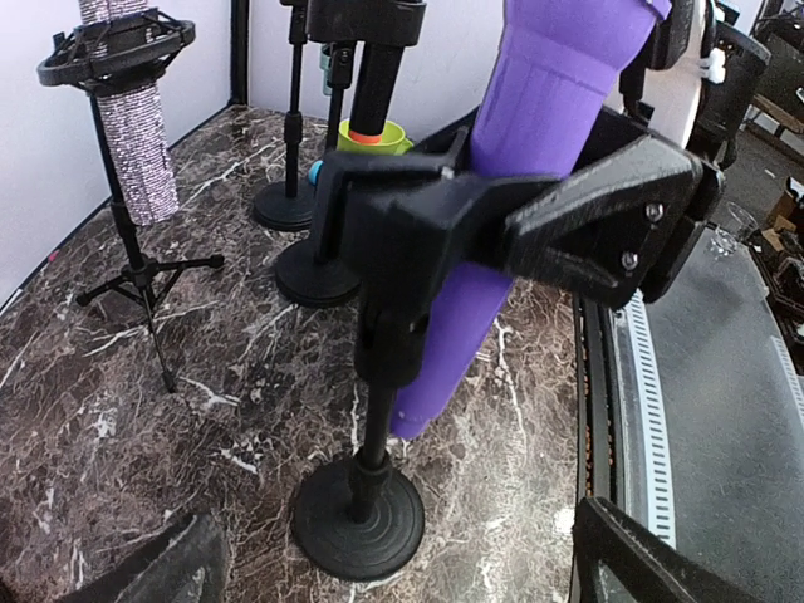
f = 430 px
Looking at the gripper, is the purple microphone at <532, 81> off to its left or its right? right
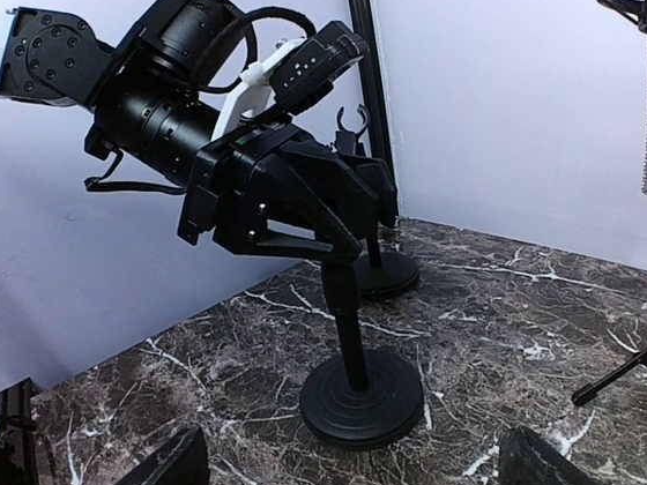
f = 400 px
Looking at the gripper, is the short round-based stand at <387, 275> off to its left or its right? right
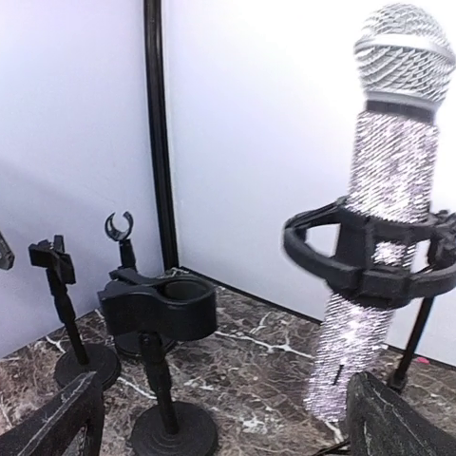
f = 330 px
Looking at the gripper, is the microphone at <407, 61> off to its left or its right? right
